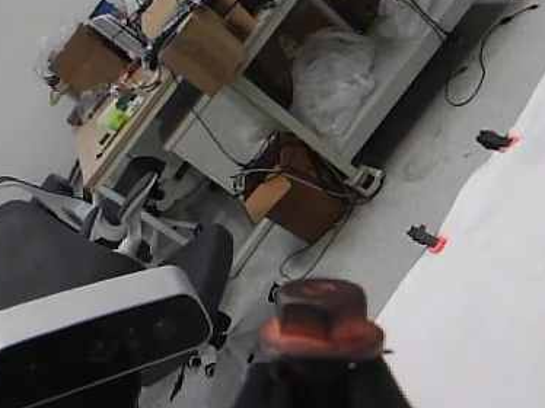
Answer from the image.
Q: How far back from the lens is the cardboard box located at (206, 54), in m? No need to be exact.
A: 2.34 m
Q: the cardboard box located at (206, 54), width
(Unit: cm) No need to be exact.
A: 22 cm
